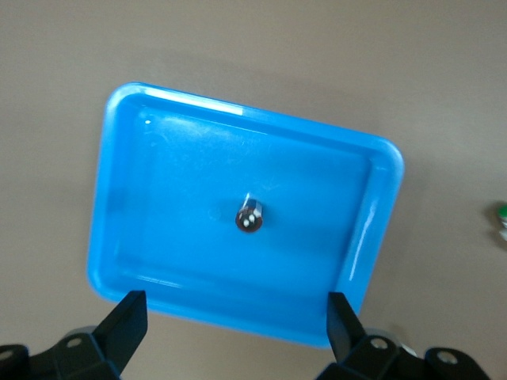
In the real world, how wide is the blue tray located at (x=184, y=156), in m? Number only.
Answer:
0.333
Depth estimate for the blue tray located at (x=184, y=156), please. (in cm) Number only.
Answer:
36.5
